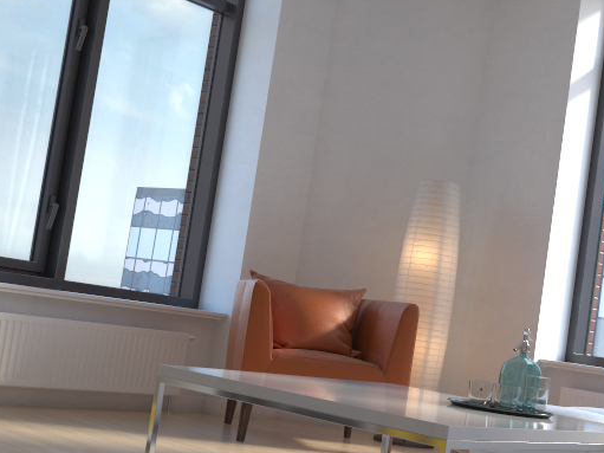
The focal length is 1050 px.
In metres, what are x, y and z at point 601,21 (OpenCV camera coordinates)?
(1.84, -1.26, 6.38)

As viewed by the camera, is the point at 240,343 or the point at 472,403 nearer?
the point at 472,403

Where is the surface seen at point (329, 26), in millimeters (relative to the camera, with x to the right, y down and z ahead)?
(174, -1258, 6646)

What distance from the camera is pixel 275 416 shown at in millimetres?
6444

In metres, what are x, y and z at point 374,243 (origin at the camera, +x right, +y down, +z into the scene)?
(0.45, 0.10, 6.55)

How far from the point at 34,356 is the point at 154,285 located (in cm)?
115

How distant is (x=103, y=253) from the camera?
6.10 metres

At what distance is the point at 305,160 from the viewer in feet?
21.5

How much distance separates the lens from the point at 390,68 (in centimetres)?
664

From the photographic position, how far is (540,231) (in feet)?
20.1

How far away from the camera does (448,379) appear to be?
253 inches

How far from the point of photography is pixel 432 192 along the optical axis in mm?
6091

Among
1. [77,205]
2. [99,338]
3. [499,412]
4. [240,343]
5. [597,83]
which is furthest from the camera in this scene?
[597,83]

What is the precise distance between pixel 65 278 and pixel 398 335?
1.94m

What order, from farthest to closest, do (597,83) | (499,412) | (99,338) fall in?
(597,83) > (99,338) > (499,412)

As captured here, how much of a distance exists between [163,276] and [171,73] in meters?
1.22

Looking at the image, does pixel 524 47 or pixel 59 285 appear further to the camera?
pixel 524 47

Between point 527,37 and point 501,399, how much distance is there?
3.86m

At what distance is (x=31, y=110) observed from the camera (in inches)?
227

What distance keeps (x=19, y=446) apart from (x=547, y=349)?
3.26 meters

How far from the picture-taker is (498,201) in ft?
21.0

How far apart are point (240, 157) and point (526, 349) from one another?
11.2ft

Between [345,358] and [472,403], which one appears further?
[345,358]
